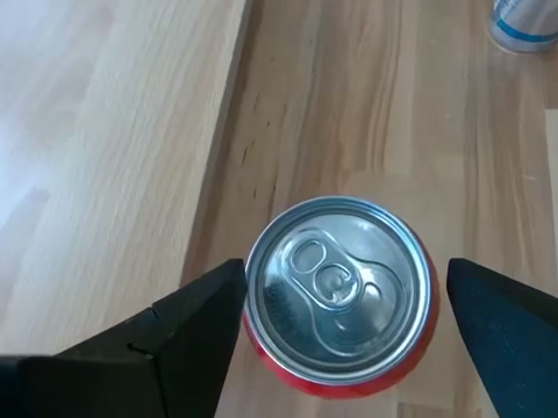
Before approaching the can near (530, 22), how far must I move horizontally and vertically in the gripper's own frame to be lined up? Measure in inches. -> 5.3 to the right; 3.5 up
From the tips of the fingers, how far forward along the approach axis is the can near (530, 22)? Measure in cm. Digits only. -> 18.2
